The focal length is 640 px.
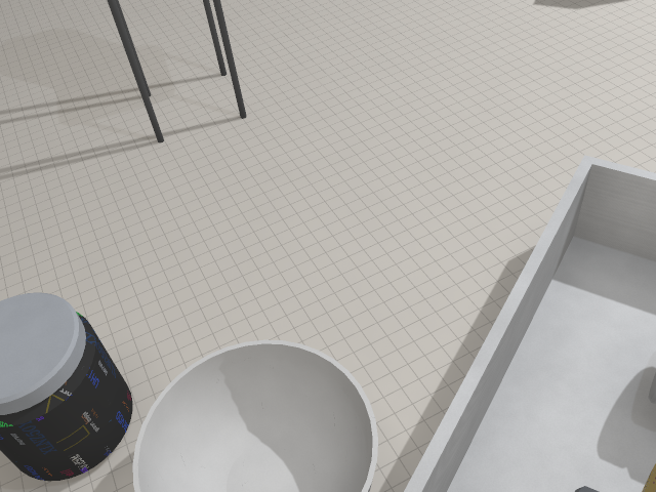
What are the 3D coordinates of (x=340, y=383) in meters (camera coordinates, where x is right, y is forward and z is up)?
(0.008, 0.392, -0.084)

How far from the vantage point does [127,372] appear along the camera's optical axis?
1.527 feet

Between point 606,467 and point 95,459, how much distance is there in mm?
313

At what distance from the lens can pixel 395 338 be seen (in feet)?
1.52

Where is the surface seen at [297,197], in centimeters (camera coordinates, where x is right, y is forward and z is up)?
(-2.7, 57.8, 4.4)

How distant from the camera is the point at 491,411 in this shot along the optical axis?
415 mm

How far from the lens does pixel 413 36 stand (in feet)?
2.46

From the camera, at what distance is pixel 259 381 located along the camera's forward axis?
418mm

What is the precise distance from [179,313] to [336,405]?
163 mm

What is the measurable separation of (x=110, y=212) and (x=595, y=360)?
0.42 m

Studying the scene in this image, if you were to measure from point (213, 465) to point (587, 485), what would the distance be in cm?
22.3

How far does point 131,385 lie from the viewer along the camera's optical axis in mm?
457

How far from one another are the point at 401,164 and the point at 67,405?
0.36m

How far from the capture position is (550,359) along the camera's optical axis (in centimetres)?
43.7

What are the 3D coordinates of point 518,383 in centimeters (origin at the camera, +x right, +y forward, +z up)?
(12.4, 42.7, -9.0)

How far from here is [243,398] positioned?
419mm

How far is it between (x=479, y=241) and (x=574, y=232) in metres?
0.07

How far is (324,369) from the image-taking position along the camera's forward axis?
1.305 ft
